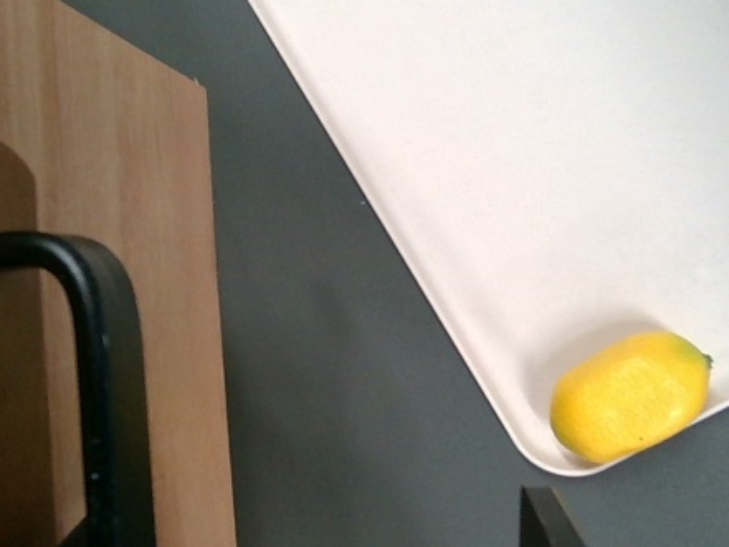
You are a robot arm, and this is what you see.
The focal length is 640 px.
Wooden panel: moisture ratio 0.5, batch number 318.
<question>What's the depth to the spot at column 95, row 443?</question>
<answer>4.5 in from the camera.</answer>
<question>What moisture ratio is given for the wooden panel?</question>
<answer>The wooden panel's moisture ratio is given as 0.5.</answer>
<question>How far away does the tray at column 574, row 131 sit from the point where this was shot?</question>
<answer>Somewhere near 13.9 in.</answer>
<question>hey which is further back, the spot at column 645, row 103 or the spot at column 142, row 14</question>
<answer>Farther: the spot at column 142, row 14</answer>
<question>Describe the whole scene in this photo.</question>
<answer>A white tray with rounded corners lies on a dark grey surface, with a yellow lemon-like fruit in its corner. On the left is a light wooden panel with a black curved handle.</answer>
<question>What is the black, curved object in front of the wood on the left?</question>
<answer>A handle</answer>
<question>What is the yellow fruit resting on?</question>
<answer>The white tray</answer>
<question>Find the real distance, not the image one, between the tray at column 574, row 131 and the spot at column 536, row 519.</question>
<answer>Close to 10.9 in.</answer>
